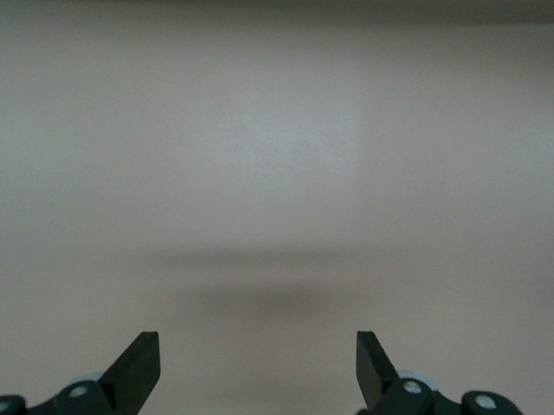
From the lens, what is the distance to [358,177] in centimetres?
56.8

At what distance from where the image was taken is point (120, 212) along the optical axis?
0.560 m

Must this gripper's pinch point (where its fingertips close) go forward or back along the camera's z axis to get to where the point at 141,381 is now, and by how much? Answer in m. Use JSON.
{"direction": "back", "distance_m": 0.032}

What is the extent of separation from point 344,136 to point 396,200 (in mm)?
139

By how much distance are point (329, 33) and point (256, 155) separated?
236mm

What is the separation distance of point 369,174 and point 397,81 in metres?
0.163

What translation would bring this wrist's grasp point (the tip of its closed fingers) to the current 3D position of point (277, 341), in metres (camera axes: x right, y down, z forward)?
(0.006, 0.162, 0.413)

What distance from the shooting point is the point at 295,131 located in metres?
0.561

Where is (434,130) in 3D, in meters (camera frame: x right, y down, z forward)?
(0.262, -0.137, 0.567)

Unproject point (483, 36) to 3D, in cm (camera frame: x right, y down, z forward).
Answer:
(34.4, -29.5, 56.1)

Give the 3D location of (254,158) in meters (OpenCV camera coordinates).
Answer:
(-0.043, -0.088, 0.561)

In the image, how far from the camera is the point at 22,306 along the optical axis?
0.563 meters

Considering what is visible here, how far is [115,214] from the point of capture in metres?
0.560

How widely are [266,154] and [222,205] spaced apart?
4.45 inches

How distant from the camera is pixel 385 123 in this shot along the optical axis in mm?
564

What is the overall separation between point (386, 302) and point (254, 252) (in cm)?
24.4

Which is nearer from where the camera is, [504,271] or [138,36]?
[138,36]

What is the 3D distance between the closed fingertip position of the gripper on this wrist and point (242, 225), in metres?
0.407

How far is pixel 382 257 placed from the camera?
1.887 ft

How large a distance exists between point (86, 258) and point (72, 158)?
16.8cm

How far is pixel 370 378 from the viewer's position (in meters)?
0.126

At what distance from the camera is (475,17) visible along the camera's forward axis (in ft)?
1.835

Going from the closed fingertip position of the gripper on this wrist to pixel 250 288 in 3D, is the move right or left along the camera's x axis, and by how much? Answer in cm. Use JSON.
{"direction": "left", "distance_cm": 3.9}
